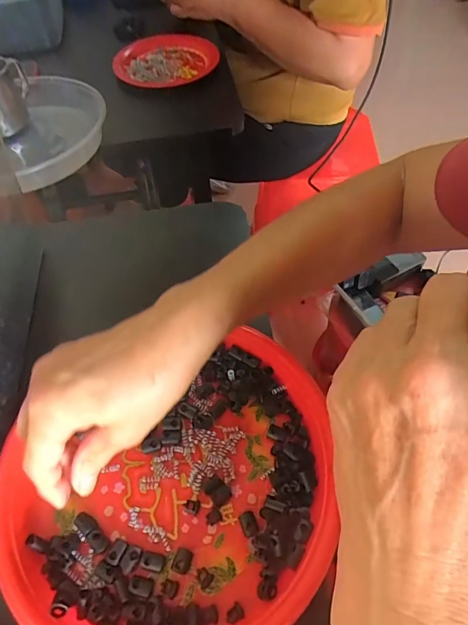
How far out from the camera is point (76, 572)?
27.7 centimetres

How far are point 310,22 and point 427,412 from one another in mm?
648

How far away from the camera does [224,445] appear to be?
31.4 centimetres

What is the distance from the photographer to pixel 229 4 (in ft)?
2.060

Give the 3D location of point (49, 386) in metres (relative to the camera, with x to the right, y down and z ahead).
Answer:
(-0.096, 0.038, 0.215)

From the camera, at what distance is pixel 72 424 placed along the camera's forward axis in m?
0.219

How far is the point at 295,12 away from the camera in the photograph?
60.4 cm

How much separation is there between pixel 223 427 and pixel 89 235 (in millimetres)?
294

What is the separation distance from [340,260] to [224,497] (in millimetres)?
191

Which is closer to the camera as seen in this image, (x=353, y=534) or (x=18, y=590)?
(x=353, y=534)

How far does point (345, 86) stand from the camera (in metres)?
0.668

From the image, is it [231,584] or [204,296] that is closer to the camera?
[204,296]

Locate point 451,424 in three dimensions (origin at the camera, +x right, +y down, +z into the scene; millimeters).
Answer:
(64, 33, 122)

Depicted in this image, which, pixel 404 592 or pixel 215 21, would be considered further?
pixel 215 21

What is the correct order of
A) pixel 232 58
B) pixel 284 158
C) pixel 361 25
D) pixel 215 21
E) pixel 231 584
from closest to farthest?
pixel 231 584 → pixel 361 25 → pixel 215 21 → pixel 232 58 → pixel 284 158

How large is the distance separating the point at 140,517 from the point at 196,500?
41mm

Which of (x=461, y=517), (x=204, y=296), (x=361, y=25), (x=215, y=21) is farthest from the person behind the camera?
(x=215, y=21)

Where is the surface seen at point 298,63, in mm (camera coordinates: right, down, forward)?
(100, -382, 633)

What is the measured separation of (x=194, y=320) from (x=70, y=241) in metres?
0.318

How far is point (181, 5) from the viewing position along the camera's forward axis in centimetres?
66.1

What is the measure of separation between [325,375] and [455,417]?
851 millimetres

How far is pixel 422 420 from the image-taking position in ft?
0.410

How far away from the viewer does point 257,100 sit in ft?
2.813
